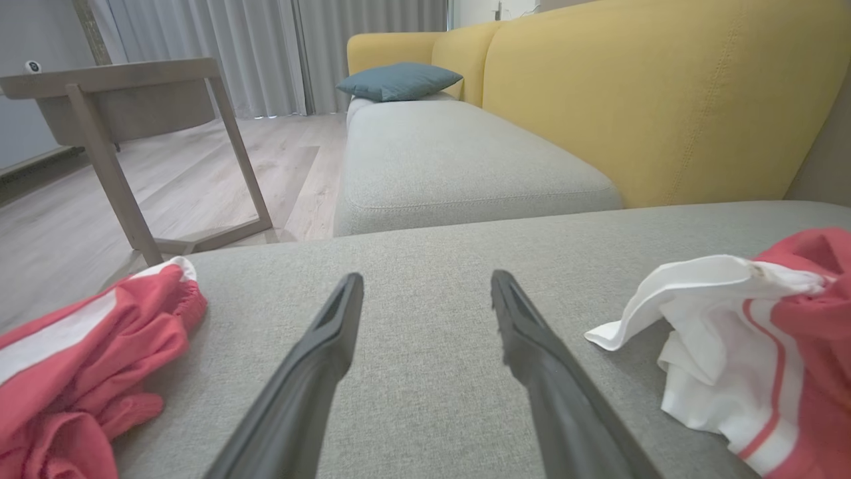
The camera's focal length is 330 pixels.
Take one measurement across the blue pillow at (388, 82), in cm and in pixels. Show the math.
True span: about 66.6 cm
Edges: (336, 85), (462, 78)
Span in pixels = sqrt((462 - 336)^2 + (85 - 78)^2) = 126 px
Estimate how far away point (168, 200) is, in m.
1.49
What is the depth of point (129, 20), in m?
2.74
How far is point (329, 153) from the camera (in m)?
2.11
